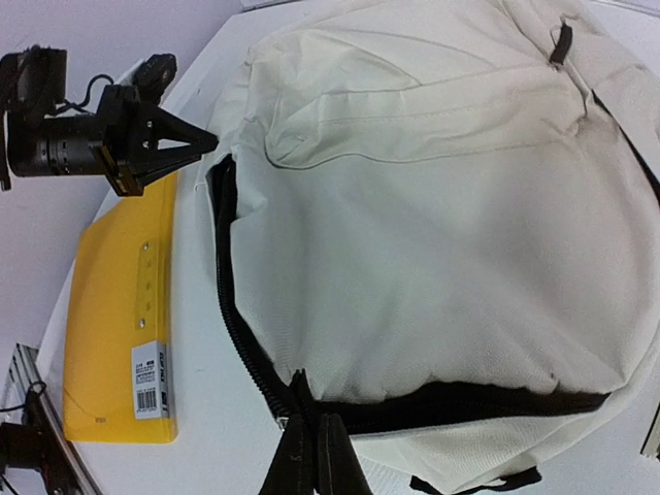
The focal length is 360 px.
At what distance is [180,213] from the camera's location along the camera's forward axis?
0.370 m

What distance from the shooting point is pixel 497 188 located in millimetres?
183

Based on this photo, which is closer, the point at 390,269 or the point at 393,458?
the point at 393,458

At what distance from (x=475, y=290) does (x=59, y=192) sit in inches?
22.27

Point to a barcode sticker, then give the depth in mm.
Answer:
(150, 375), 285 mm

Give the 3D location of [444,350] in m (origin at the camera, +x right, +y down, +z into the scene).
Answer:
(0.062, 0.052, 0.167)

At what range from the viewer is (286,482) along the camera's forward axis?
0.202 feet

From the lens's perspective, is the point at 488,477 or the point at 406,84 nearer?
the point at 488,477

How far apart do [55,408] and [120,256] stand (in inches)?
9.95

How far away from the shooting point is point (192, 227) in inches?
13.90

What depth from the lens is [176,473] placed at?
252 mm

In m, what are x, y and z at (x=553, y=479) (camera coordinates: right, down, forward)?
(0.133, 0.133, 0.144)

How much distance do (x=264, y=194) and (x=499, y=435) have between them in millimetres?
199

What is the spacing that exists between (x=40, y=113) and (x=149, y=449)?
323 millimetres

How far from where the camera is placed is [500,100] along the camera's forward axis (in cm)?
18.4

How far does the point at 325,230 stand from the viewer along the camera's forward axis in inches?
9.07

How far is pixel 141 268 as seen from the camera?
35.2 centimetres

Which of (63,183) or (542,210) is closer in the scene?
(542,210)
